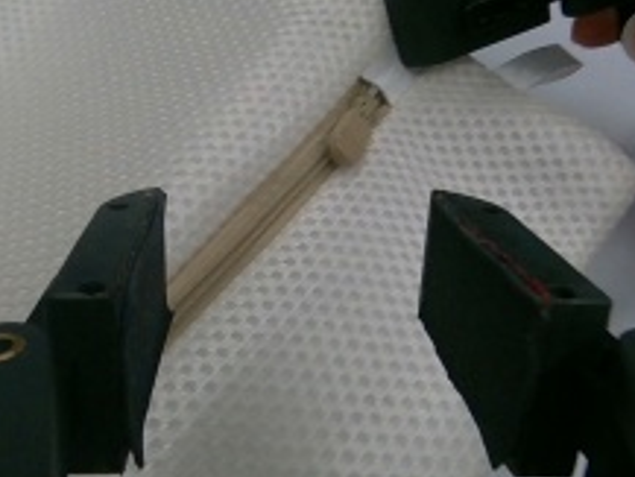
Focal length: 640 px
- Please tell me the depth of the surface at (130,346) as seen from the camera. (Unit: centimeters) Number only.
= 7.5
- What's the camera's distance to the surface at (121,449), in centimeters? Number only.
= 7.5
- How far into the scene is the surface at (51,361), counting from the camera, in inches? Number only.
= 2.5
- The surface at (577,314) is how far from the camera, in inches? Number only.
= 2.9
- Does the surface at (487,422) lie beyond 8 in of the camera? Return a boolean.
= false
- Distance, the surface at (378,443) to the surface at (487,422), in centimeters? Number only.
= 5.9
